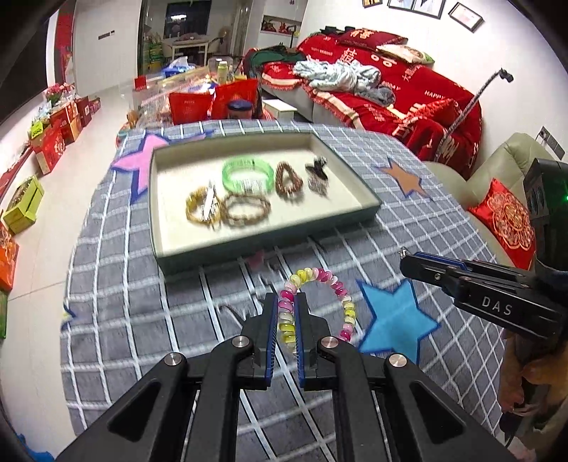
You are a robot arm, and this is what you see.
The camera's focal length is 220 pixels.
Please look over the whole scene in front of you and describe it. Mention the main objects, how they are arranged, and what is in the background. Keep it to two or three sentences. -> A table with a grey checked, tasselled cloth holds a white-bottomed, dark-sided tray containing several bracelets or rings, and a pink, yellow and white beaded bracelet is near my gripper. Star shapes in pink, brown and blue are on the cloth around the tray, and a hand holds a black device at the right. Behind the table are a red sofa piled with fabric, some red containers, and colourful boxes along the left side of the room.
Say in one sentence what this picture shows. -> It shows your view of a table with a grey checked cloth, a tray of bracelets and a beaded bracelet near the gripper, in a room with a red sofa.
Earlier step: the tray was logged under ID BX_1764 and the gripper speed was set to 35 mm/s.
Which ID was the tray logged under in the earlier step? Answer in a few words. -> BX_1764
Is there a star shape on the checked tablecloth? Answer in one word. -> Yes
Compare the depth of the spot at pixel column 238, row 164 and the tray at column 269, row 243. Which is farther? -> The spot at pixel column 238, row 164.
